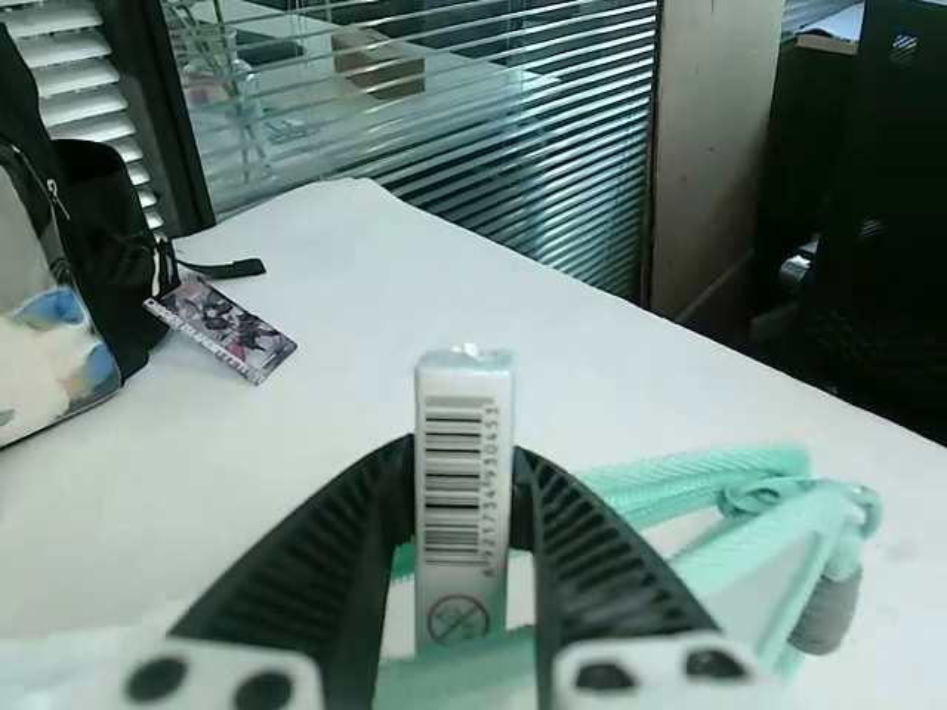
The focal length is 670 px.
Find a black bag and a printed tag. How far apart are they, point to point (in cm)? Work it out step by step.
Black bag: pixel (88, 207), depth ≈ 41.5 cm
Printed tag: pixel (222, 329), depth ≈ 47.2 cm
Offset across the image ≈ 9.5 cm
Depth offset = 47.2 - 41.5 = 5.7 cm
Total distance = sqrt(offset across the image^2 + depth offset^2) = sqrt(9.5^2 + 5.7^2) = 11.1 cm
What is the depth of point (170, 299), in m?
0.471
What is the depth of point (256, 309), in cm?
53.0
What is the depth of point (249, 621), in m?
0.084
